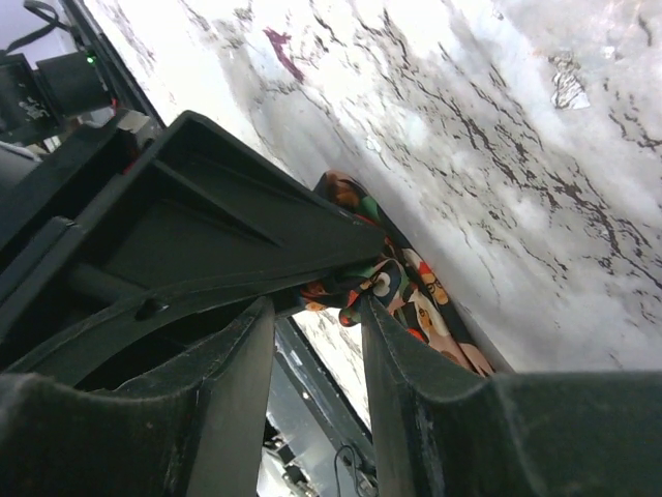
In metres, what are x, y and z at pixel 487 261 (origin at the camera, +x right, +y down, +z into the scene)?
(0.047, 0.003, 0.123)

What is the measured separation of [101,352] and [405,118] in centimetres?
10.7

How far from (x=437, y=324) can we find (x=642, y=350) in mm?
64

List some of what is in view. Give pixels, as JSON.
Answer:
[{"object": "tie", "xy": [398, 281]}]

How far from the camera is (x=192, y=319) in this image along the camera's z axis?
6.04 inches

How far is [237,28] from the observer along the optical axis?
179mm

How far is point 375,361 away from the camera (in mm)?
95

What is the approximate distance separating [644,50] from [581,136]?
0.060 feet

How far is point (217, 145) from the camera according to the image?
0.436ft

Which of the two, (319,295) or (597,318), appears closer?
(597,318)

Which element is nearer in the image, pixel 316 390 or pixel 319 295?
pixel 319 295

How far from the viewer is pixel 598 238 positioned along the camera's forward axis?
0.091 metres

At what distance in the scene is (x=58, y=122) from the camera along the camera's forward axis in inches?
17.49

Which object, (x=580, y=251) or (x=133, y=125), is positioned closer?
(x=580, y=251)

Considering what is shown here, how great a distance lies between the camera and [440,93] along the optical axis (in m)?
0.108

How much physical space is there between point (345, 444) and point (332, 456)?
3.96 inches

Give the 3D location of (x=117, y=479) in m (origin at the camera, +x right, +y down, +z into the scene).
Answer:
(-0.026, 0.027, 0.048)

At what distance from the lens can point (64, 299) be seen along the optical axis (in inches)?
4.08
